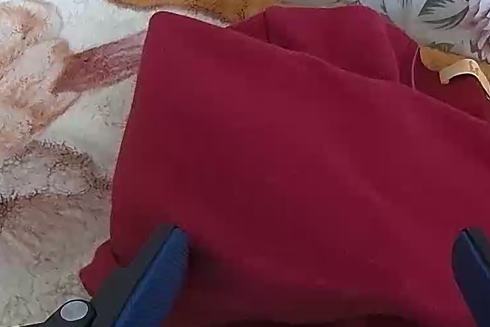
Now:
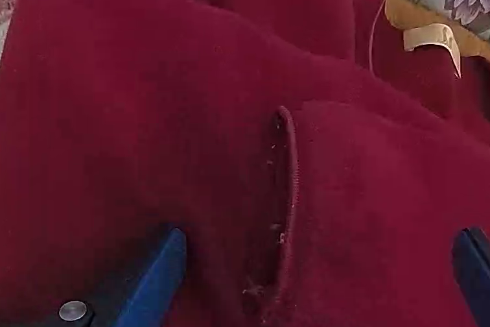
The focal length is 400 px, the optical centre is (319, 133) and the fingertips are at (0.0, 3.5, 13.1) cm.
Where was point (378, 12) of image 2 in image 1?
[415, 56]
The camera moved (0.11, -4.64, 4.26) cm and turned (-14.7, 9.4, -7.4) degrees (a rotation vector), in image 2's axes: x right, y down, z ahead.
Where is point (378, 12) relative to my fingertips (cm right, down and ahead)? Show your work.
Match in image 1: (415, 56)
Lens distortion: small
Without the rotation = (415, 56) rotated by (14.7, -9.4, 7.4) degrees = (369, -44)
Parallax in y = -44 − 12 = -56 px
Pixels from centre = -44 − 133 = -177 px
Depth = (focal length × move down − pixels from centre × move ahead) / parallax = (400 × (-4.64) − (-177) × 4.26) / (-56) = (-1856 − (-754.02)) / (-56) = -1101.98 / (-56) = 19.7 cm
Right of the camera ≈ 3.0 cm
Down from the camera ≈ -6.2 cm
Offset = (right, down, depth) − fingertips = (3.0, -6.2, 19.7) − (0.0, 3.5, 13.1) = (3.0, -9.7, 6.6) cm
Is that point where the fingertips would close? no
